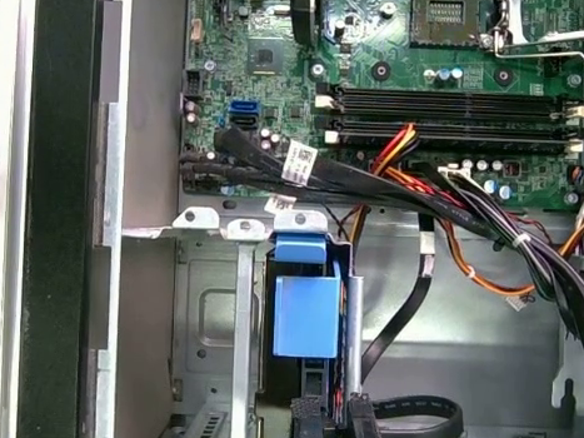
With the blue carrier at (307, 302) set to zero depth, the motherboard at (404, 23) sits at 13.9 centimetres.
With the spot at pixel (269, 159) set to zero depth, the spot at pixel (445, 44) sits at 5.9 centimetres.
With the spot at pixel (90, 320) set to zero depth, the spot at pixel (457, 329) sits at 16.5 centimetres.
